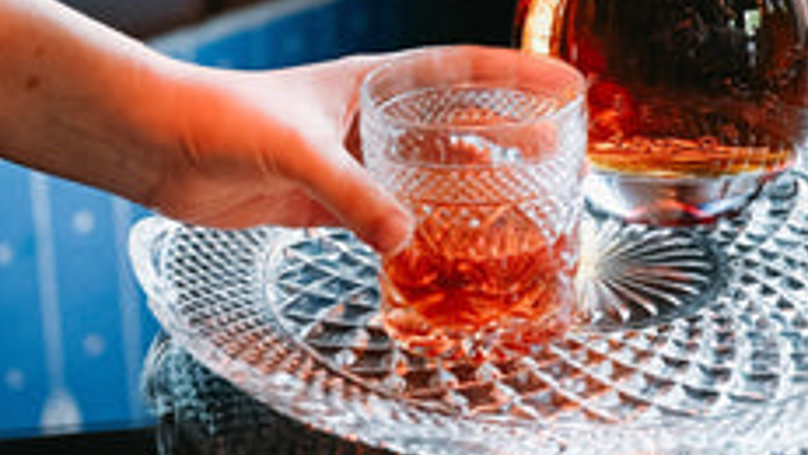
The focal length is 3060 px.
the rocks glass length: 10.5 cm
distance camera to the rocks glass: 104.9 cm
the rocks glass_width: 6.7 cm
